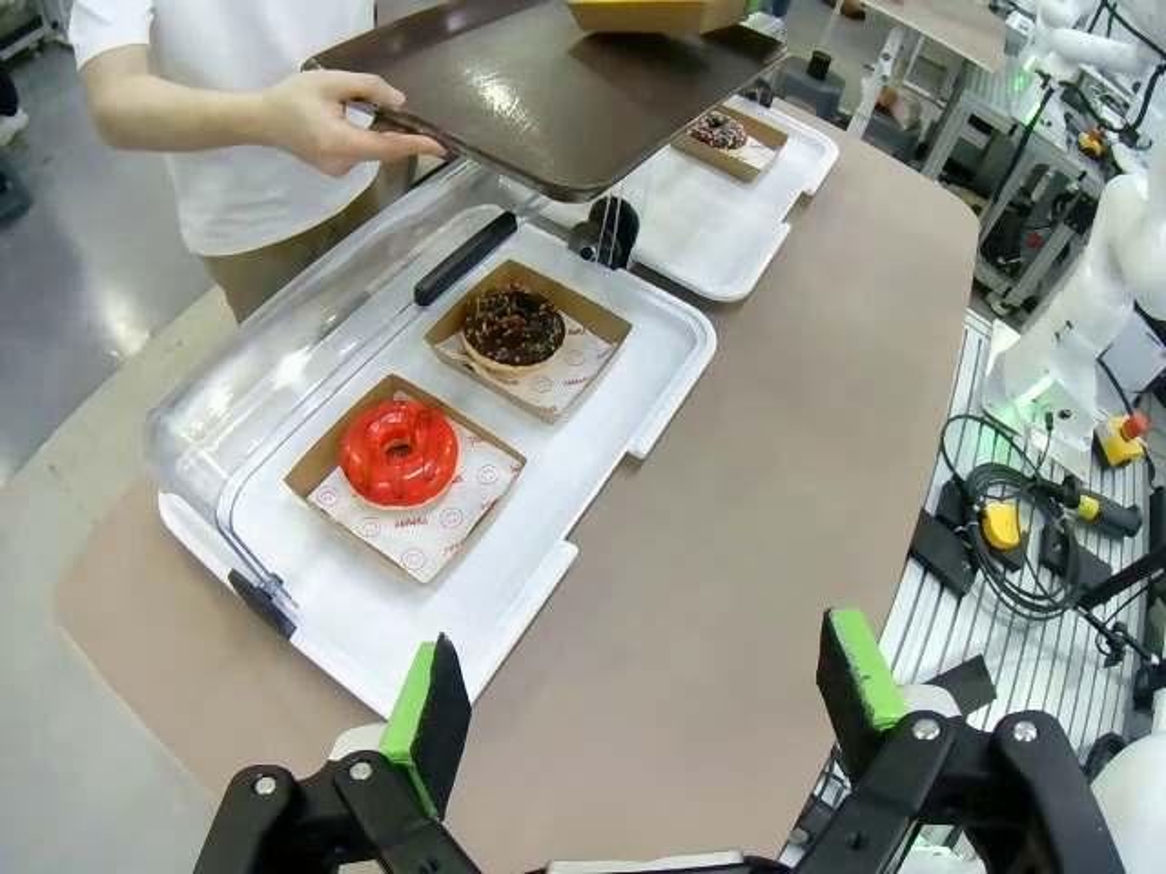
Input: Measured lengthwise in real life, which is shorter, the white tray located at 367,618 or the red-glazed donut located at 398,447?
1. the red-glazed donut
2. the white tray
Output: 1.
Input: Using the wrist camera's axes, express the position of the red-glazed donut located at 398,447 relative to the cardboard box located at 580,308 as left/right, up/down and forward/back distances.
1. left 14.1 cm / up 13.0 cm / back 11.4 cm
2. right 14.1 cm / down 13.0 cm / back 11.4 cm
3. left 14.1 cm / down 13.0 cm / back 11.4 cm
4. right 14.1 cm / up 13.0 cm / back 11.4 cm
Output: 3.
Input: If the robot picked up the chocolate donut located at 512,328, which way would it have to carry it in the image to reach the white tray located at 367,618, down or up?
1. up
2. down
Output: 2.
